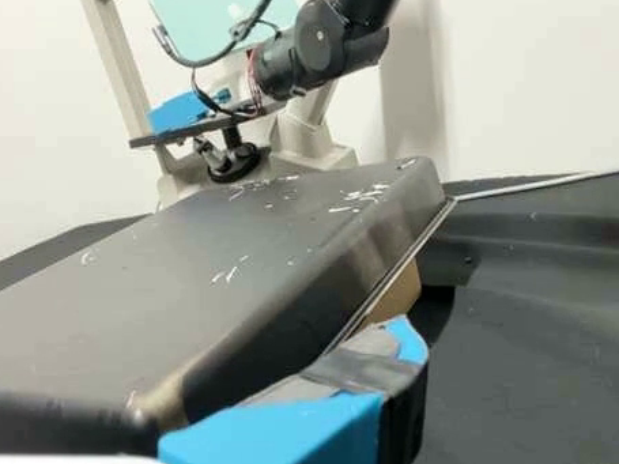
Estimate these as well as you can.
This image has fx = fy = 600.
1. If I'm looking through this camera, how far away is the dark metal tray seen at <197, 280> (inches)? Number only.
13.1
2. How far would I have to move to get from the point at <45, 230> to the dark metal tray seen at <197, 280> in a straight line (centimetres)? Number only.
98.5
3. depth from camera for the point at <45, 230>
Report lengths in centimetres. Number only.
120.7
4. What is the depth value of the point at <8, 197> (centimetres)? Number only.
116.5
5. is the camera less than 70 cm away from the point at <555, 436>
Yes
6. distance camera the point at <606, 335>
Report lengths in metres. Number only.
0.381
